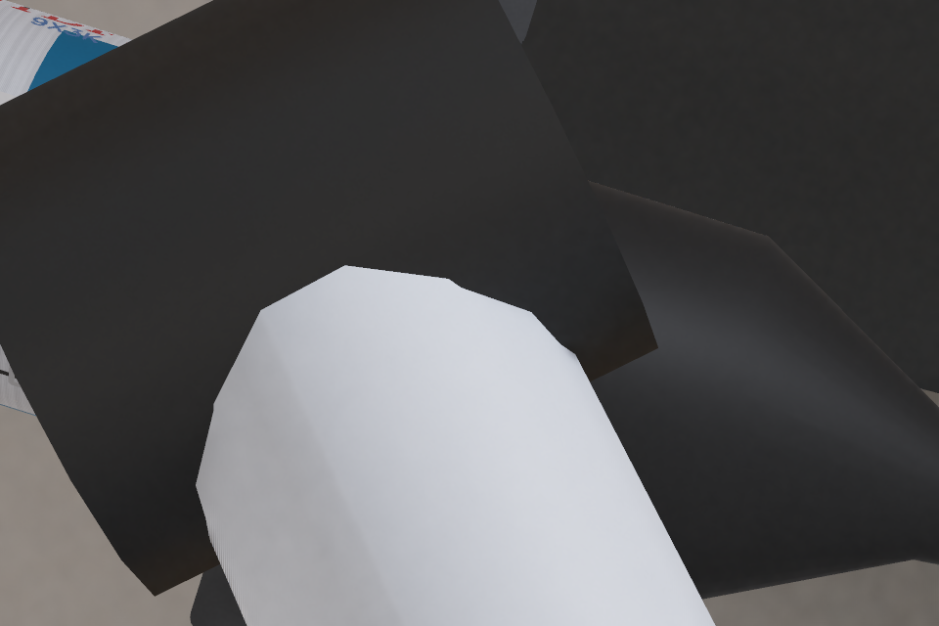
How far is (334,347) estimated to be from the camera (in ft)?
1.324

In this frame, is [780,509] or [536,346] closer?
[536,346]

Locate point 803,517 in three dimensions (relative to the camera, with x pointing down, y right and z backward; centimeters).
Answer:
(4.4, 7.2, -67.2)

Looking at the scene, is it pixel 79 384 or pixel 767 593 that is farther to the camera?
pixel 767 593

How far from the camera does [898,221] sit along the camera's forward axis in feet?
4.835

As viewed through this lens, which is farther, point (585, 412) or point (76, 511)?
point (76, 511)

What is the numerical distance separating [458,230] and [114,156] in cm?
4.7

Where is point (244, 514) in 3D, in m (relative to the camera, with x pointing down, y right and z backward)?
(0.026, -0.029, -0.406)

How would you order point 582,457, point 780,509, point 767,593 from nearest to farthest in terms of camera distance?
point 582,457, point 780,509, point 767,593

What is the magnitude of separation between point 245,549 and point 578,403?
0.157 feet

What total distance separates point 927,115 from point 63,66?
2.196 ft

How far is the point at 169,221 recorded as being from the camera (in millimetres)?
409

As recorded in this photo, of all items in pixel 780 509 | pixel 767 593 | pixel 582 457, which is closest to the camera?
pixel 582 457

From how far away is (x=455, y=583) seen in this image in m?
0.385

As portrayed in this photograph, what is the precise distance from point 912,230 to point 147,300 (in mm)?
1106

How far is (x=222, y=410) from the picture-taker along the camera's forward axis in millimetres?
409

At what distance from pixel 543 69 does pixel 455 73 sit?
981 millimetres

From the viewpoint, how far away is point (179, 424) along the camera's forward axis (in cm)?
41.0

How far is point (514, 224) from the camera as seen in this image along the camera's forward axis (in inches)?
16.13

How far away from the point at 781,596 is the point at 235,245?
4.794 feet

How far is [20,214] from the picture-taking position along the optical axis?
412 mm

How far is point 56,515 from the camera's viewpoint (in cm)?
189.4

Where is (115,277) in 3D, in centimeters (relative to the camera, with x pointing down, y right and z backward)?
(-0.5, -4.6, -40.8)
